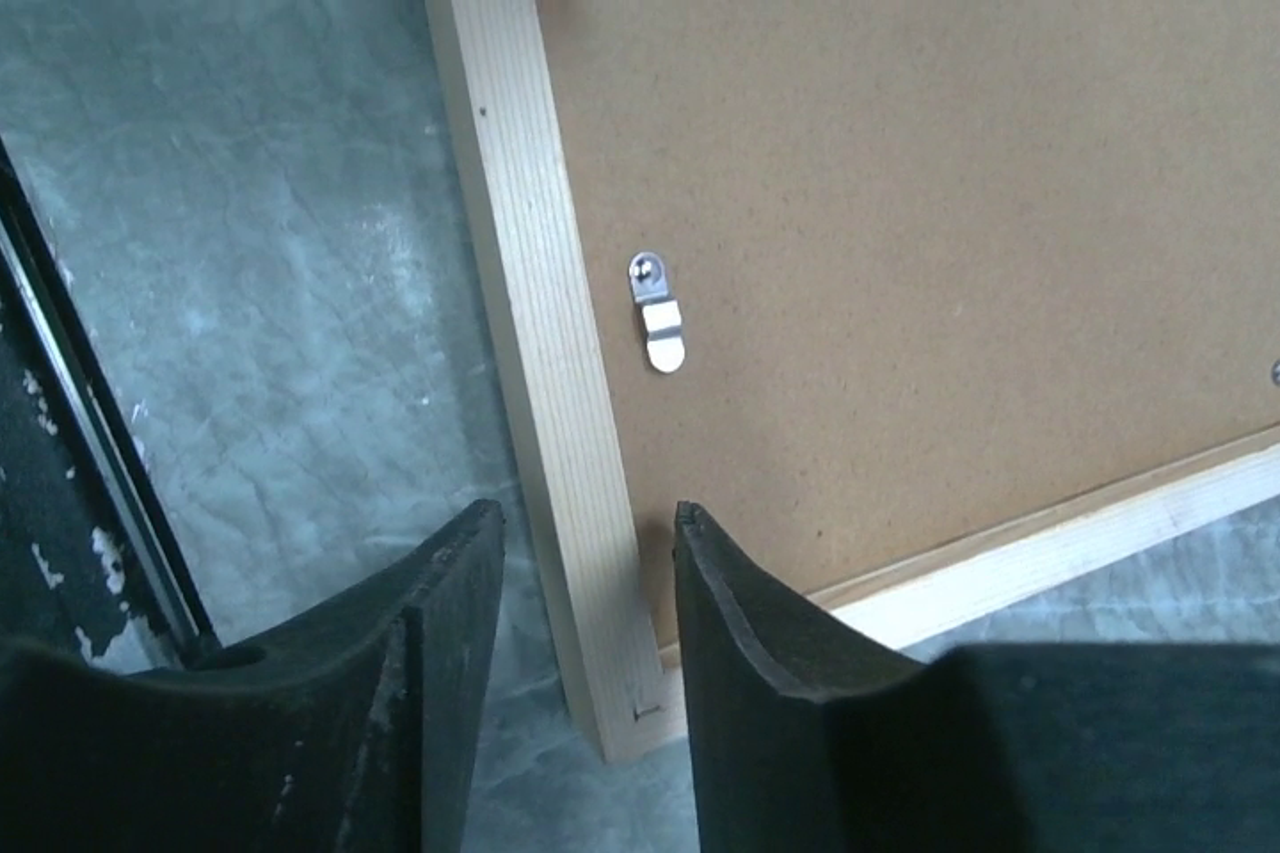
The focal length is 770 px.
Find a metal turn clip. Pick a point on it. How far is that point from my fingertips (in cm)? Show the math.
Where the fingertips would meet: pixel (585, 520), depth ≈ 14.9 cm
Metal turn clip: pixel (655, 302), depth ≈ 15.4 cm
Ahead = object depth − fingertip depth = 15.4 − 14.9 = 0.5 cm
Right of the fingertips ≈ 1.4 cm
Down from the fingertips ≈ -4.3 cm
Straight-line distance = √(ahead² + right² + down²) = √(0.5² + 1.4² + (-4.3)²) = 4.5 cm
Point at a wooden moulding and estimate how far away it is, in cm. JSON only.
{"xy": [1241, 443], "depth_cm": 21.6}
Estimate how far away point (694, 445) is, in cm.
15.9
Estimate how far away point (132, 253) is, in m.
0.13
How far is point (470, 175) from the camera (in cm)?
13.9
